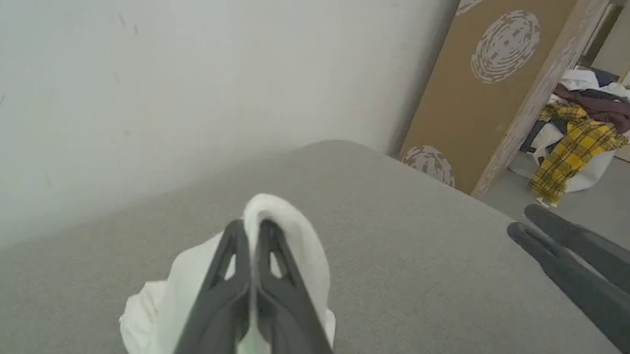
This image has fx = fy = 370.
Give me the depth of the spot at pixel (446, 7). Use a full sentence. The camera depth at the spot at pixel (446, 7) is 41.9 in.
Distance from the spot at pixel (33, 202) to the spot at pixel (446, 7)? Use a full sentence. The segment joining the spot at pixel (446, 7) and the spot at pixel (33, 202) has a length of 42.6 in.
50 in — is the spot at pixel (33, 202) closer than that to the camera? Yep
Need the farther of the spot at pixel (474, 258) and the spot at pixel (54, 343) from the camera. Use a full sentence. Between the spot at pixel (54, 343) and the spot at pixel (474, 258), the one that lies farther from the camera is the spot at pixel (474, 258).
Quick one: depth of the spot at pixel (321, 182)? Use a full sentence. Measured from the camera, the spot at pixel (321, 182) is 24.6 in away.
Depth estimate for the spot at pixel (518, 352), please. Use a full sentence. The estimated depth of the spot at pixel (518, 352) from the camera is 15.6 in.
